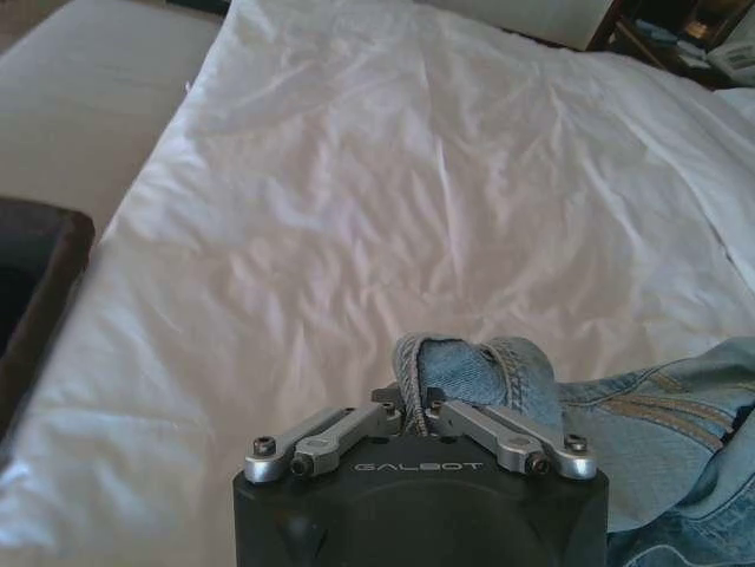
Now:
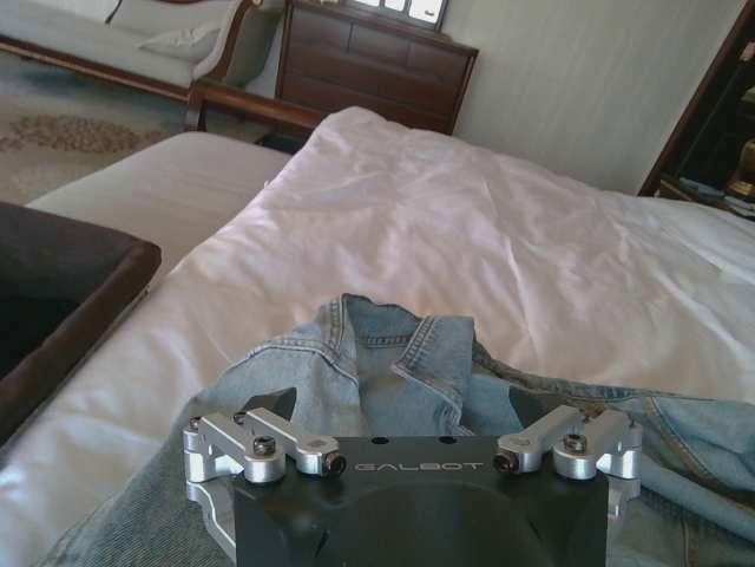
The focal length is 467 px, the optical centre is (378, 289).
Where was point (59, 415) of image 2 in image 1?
[43, 410]
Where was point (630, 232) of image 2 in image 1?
[567, 108]
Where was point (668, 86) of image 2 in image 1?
out of view
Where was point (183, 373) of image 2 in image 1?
[139, 352]
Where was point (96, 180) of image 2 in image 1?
out of view
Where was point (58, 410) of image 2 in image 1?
[40, 406]
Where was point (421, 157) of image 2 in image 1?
[355, 31]
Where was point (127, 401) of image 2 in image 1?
[97, 386]
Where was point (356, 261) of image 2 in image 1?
[288, 193]
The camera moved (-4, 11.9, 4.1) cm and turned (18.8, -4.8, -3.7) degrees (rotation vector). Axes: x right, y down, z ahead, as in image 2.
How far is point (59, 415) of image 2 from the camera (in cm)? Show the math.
In image 1: (43, 410)
Lens distortion: small
Corrected for the turn = (43, 410) rotated by (-18.8, 4.8, 3.7) degrees = (45, 558)
Disparity in y = 558 − 415 = 143 px
Pixels from centre = 558 − 289 = 269 px
Depth = (focal length × move down − pixels from centre × move ahead) / disparity = (467 × 11.9 − 269 × 4.1) / 143 = (5557.3 − 1102.9) / 143 = 4454.4 / 143 = 31.1 cm
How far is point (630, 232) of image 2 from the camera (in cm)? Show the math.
In image 1: (567, 108)
Lens distortion: small
Corrected for the turn = (567, 108) rotated by (-18.8, 4.8, 3.7) degrees = (607, 279)
Disparity in y = 279 − 232 = 47 px
Pixels from centre = 279 − 289 = -10 px
Depth = (focal length × move down − pixels from centre × move ahead) / disparity = (467 × 11.9 − (-10) × 4.1) / 47 = (5557.3 − (-41)) / 47 = 5598.3 / 47 = 119.1 cm
